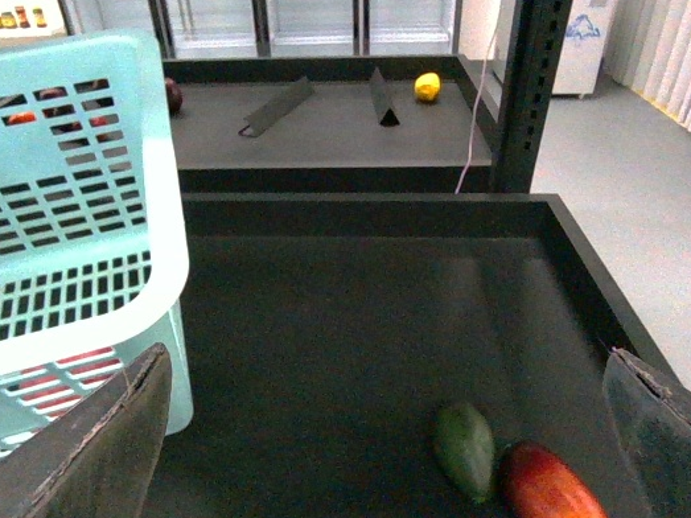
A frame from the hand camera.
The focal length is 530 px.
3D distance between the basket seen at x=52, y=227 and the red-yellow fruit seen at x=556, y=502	49.8 cm
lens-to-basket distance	47.4 cm
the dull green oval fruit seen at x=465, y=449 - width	5.4 cm
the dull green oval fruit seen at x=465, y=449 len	9.0 cm
